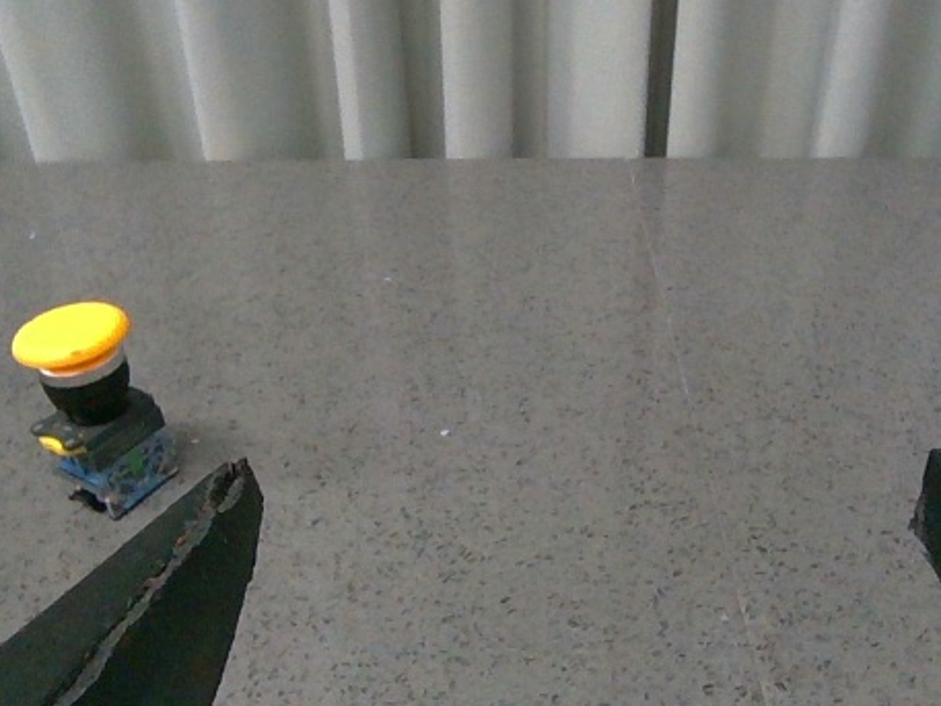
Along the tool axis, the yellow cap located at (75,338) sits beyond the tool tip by 0.163m.
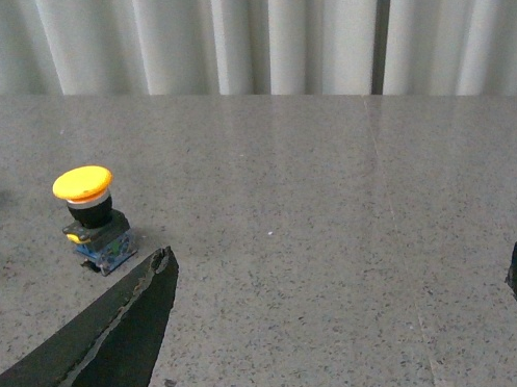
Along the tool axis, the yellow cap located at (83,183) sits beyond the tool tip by 0.165m.
